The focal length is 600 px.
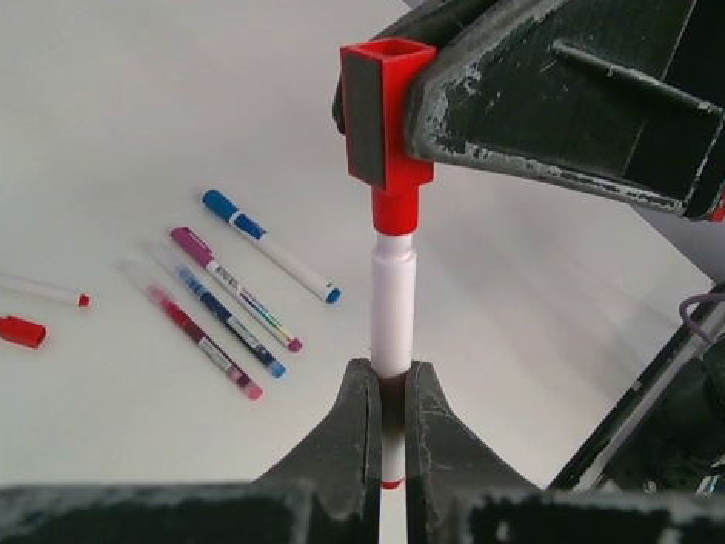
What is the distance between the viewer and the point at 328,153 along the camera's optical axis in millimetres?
617

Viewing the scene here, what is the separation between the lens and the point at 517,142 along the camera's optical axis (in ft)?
0.372

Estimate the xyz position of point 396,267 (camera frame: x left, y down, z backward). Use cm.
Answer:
(-0.7, -0.1, -11.6)

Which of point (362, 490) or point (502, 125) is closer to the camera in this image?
point (362, 490)

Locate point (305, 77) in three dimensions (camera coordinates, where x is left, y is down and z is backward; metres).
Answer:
(0.062, -0.216, -0.683)

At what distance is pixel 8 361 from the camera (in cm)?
39.6

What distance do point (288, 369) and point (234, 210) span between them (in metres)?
0.151

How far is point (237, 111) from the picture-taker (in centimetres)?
61.2

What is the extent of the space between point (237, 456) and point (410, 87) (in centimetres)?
35.3

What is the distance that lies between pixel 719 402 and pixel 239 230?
41.6 centimetres

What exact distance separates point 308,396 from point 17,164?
0.971 ft

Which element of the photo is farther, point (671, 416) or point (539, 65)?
point (671, 416)

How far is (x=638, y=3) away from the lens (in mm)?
116

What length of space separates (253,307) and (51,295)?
139 millimetres

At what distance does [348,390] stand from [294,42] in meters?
0.669

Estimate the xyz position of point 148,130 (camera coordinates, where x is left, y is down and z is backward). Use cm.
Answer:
(19.2, -12.7, -55.9)

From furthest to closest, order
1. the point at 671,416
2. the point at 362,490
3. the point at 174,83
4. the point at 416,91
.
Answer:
1. the point at 174,83
2. the point at 671,416
3. the point at 416,91
4. the point at 362,490

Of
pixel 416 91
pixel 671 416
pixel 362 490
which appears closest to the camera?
pixel 362 490

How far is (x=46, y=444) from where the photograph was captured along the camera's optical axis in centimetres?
37.2

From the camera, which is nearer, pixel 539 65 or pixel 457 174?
pixel 539 65

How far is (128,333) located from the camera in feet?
1.419

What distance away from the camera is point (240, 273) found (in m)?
0.493

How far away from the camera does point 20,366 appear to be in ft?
1.300
